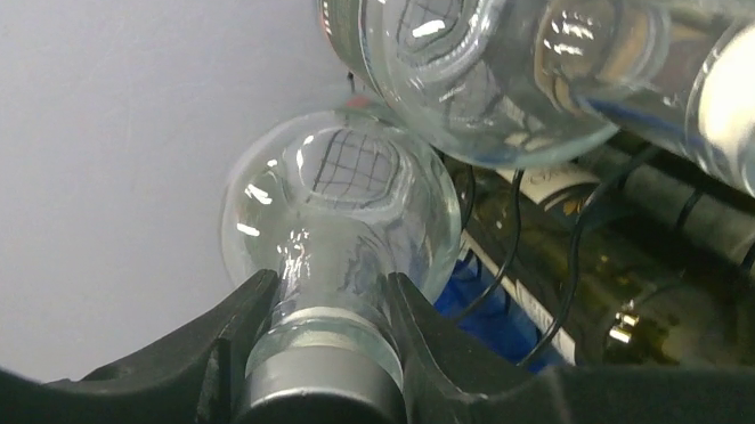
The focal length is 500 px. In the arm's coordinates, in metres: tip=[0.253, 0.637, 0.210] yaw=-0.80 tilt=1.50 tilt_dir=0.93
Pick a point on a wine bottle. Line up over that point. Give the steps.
Wine bottle: at (342, 209)
Spot straight below the gripper: (611, 327)
Gap right in the image ≈ 0.000 m
Gap up in the image ≈ 0.025 m
Image right, in the arm's axes = (cos(yaw), sin(yaw)) = (cos(-0.80), sin(-0.80)) = (0.697, -0.717)
Image up, in the arm's axes = (-sin(yaw), cos(yaw)) = (0.717, 0.697)
Move = gap right × image right + gap up × image up = 0.000 × (0.697, -0.717) + 0.025 × (0.717, 0.697) = (0.018, 0.017) m
New position = tip + move = (0.253, 0.637) + (0.018, 0.017) = (0.271, 0.654) m
Distance to move = √(0.018² + 0.017²) = 0.025 m
Lined up before moving (within 0.02 m)? 0.025 ≥ 0.02, so no
